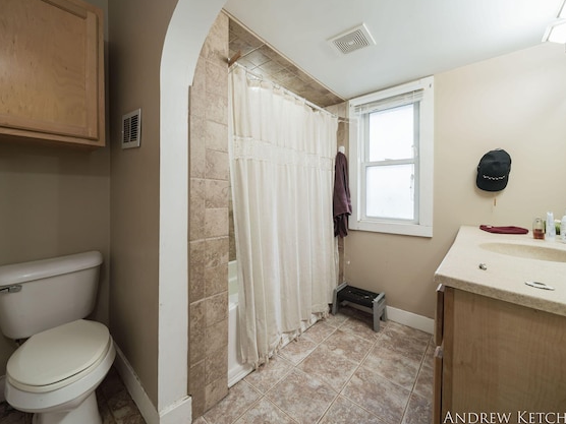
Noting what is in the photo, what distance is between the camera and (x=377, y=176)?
2.35 metres

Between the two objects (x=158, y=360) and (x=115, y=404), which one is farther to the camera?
(x=115, y=404)

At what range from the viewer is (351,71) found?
6.17ft

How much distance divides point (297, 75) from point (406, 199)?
1496 millimetres

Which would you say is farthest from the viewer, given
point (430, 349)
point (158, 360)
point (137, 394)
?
point (430, 349)

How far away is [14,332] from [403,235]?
2719 mm

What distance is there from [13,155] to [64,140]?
1.33 feet

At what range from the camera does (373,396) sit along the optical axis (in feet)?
4.47

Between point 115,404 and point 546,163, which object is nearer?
point 115,404

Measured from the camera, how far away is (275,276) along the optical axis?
1.65 metres

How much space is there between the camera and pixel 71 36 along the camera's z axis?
1.02 metres

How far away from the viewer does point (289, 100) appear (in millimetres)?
1806

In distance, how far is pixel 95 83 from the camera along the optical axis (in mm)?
1092

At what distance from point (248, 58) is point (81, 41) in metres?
1.00

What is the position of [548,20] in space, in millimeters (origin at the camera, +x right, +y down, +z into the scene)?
(1491, -1083, 1353)

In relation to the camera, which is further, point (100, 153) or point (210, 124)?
point (100, 153)

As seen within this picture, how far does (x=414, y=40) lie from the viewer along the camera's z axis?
1.52 metres

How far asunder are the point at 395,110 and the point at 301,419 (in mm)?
2497

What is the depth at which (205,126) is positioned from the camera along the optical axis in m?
1.11

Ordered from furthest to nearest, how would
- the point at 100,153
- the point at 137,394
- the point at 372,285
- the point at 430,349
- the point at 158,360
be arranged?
the point at 372,285 > the point at 430,349 > the point at 100,153 > the point at 137,394 > the point at 158,360

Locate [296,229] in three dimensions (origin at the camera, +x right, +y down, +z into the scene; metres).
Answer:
(0.10, 0.14, 1.87)

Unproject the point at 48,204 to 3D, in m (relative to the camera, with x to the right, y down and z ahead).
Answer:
(-1.38, -0.04, 1.24)

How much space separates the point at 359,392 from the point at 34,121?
86.7 inches
